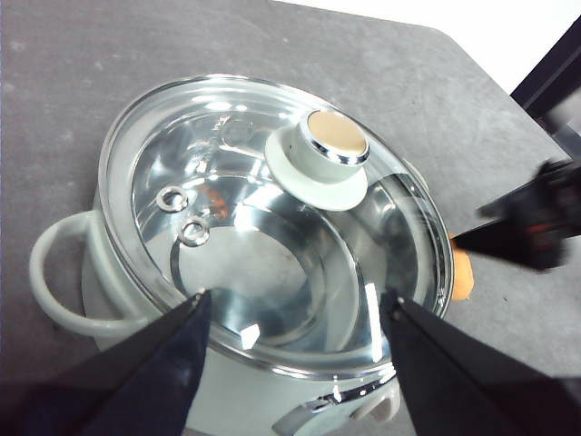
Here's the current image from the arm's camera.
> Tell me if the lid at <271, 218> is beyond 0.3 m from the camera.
Yep
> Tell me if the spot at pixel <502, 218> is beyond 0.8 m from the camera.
Nope
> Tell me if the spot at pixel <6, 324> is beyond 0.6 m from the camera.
Nope
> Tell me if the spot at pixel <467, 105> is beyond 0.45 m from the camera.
Yep
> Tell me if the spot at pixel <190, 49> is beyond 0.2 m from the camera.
Yep
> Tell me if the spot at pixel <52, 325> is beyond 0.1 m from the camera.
Yep
